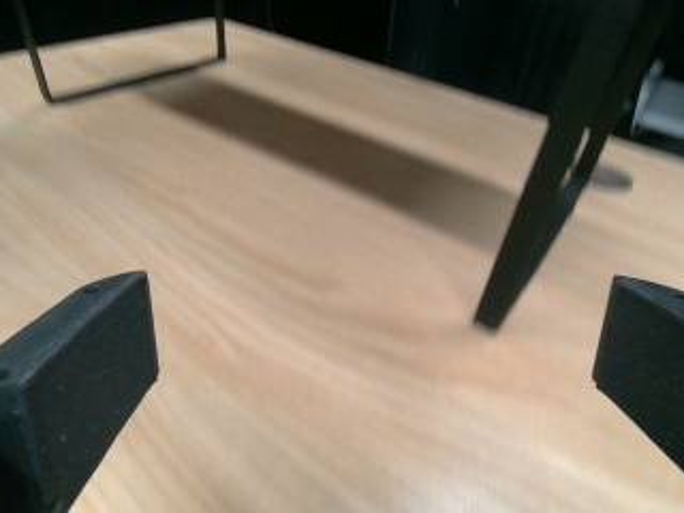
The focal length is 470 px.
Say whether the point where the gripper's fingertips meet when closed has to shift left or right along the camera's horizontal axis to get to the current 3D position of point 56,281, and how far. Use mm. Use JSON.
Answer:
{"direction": "left", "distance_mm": 117}

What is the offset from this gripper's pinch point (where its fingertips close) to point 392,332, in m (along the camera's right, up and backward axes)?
(0.012, -0.022, -0.062)

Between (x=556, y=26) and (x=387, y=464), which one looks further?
(x=556, y=26)

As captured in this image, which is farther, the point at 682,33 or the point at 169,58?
the point at 682,33

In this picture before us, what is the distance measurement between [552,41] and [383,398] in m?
1.832

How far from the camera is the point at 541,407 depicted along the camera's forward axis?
6.15 inches

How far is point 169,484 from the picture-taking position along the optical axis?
124 mm

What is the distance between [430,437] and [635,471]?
63 millimetres

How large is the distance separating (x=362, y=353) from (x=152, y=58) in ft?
1.124

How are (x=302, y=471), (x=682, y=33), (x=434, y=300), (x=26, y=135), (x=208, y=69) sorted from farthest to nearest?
(x=682, y=33) → (x=208, y=69) → (x=26, y=135) → (x=434, y=300) → (x=302, y=471)

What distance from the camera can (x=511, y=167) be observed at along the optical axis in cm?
28.9

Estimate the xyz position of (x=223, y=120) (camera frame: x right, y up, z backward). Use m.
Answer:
(-0.079, 0.090, -0.306)

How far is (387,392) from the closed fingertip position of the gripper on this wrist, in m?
0.057

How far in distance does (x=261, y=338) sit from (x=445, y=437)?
0.070 meters

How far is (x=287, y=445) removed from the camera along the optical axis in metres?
0.136

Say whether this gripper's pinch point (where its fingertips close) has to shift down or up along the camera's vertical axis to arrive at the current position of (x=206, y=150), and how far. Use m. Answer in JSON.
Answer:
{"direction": "up", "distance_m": 0.068}

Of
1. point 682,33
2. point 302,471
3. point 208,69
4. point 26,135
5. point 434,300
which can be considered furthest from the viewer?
point 682,33

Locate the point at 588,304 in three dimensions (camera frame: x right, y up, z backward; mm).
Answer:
(105, -20, -199)

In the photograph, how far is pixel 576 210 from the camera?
25.7 centimetres

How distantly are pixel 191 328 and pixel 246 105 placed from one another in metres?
0.211

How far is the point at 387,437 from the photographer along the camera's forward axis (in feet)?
0.465

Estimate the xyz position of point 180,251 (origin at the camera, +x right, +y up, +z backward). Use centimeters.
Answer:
(-7.0, 0.2, -19.9)

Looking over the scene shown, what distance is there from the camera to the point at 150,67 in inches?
14.50

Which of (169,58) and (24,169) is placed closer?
(24,169)

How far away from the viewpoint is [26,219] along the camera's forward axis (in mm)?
204

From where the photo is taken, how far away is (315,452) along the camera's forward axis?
5.34 inches

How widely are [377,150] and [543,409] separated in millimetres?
184
